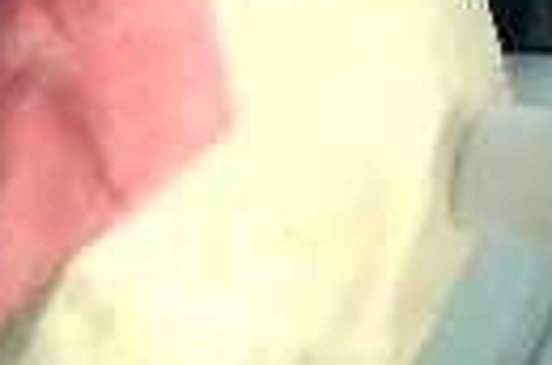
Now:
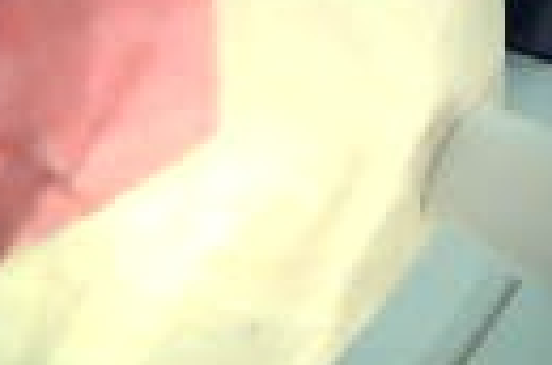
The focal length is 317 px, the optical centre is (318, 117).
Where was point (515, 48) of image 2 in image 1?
[515, 47]
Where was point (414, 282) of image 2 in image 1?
[464, 300]
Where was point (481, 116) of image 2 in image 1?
[492, 115]
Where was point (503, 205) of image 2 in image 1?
[531, 195]
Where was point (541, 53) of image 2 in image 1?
[542, 47]
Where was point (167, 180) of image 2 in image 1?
[198, 212]
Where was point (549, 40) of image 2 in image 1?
[548, 33]
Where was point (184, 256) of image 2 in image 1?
[224, 288]
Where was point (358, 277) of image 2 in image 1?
[403, 297]
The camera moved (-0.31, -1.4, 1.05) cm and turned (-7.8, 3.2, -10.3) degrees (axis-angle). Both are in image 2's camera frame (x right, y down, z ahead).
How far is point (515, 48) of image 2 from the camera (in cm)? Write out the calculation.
Same point in image 1: (515, 47)
Lens distortion: too large to triangulate
Estimated depth ≈ 112.4 cm
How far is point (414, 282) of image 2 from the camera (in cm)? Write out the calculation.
Same point in image 1: (464, 300)
Lens distortion: too large to triangulate
Estimated depth ≈ 79.2 cm
